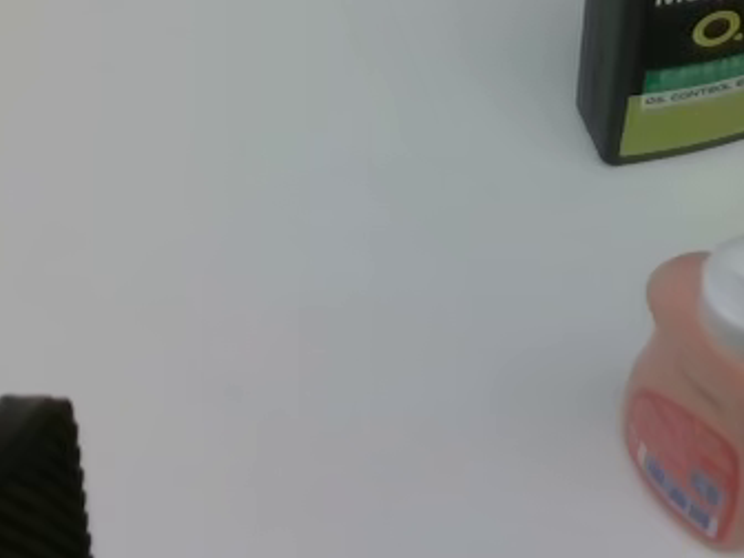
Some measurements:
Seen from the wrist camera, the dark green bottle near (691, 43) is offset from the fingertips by 7.4 cm right.
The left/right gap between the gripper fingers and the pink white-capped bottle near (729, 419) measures 6.9 cm right.
